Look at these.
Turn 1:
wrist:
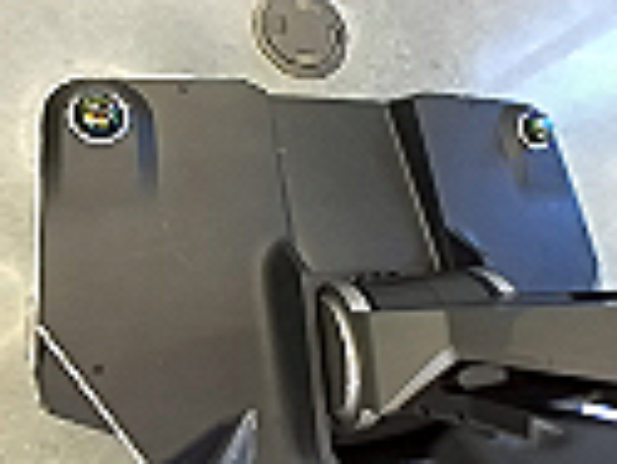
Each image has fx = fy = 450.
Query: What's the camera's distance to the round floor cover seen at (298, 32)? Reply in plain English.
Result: Somewhere near 87.6 centimeters.
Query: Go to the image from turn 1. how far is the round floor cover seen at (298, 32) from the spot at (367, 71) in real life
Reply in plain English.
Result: Approximately 15.8 centimeters.
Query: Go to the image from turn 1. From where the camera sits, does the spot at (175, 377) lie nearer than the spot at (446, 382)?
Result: No.
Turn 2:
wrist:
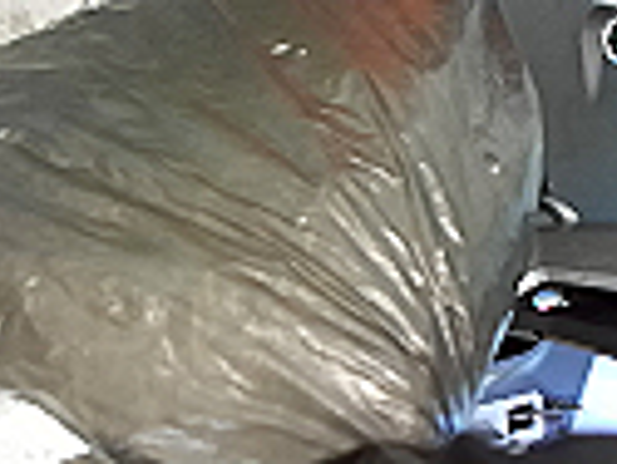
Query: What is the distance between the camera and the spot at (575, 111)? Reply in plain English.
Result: The spot at (575, 111) sits about 53.9 centimeters away.
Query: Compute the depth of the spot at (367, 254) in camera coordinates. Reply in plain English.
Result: Roughly 12.7 centimeters.
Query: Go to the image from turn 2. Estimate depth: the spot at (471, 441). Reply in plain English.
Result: 11.5 centimeters or so.
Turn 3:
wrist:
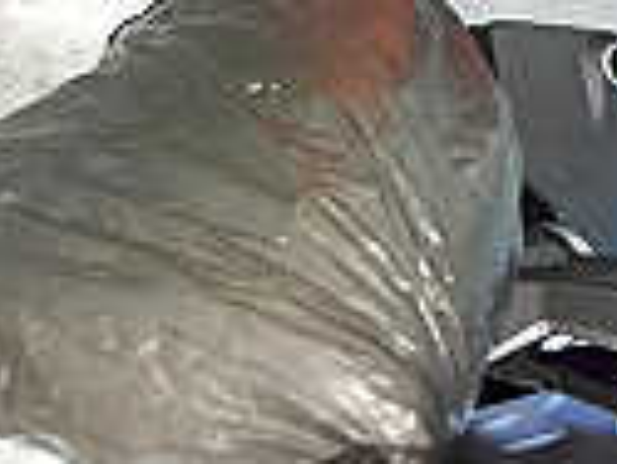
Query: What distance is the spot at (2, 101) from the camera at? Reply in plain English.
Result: 64.0 centimeters from the camera.
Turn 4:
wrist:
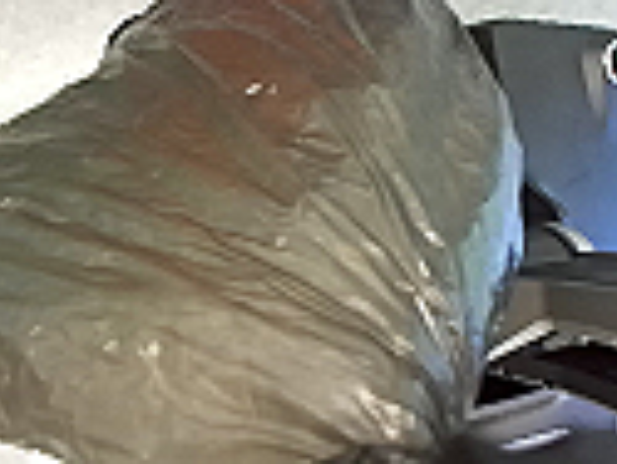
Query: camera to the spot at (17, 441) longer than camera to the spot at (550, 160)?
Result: No.
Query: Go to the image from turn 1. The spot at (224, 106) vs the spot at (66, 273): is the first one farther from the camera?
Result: Yes.
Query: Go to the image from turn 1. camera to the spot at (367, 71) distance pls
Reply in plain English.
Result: Looks like 91.1 centimeters.
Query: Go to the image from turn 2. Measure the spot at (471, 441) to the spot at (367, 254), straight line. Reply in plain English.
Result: approx 5.6 centimeters
